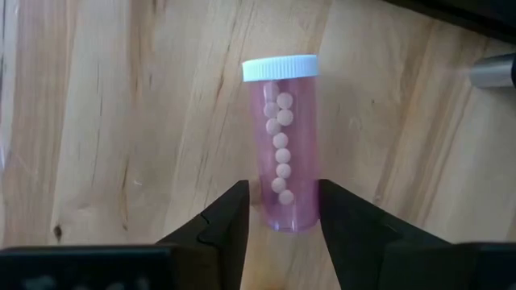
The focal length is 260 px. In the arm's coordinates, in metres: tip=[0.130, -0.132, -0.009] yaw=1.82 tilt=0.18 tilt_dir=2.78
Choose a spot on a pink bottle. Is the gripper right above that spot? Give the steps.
Pink bottle: at (287, 153)
Spot straight below the gripper: (287, 189)
Error right in the image ≈ -0.003 m
Error up in the image ≈ 0.017 m
Image right, in the arm's axes = (cos(yaw), sin(yaw)) = (cos(1.82), sin(1.82)) = (-0.247, 0.969)
Image up, in the arm's axes = (-sin(yaw), cos(yaw)) = (-0.969, -0.247)
Move = error right × image right + error up × image up = -0.003 × (-0.247, 0.969) + 0.017 × (-0.969, -0.247) = (-0.016, -0.007) m
Target = tip + move = (0.130, -0.132) + (-0.016, -0.007) = (0.114, -0.139) m
Distance to move = √((-0.016)² + (-0.007)²) = 0.017 m
Lined up (within 0.02 m)? 0.017 < 0.02, so yes
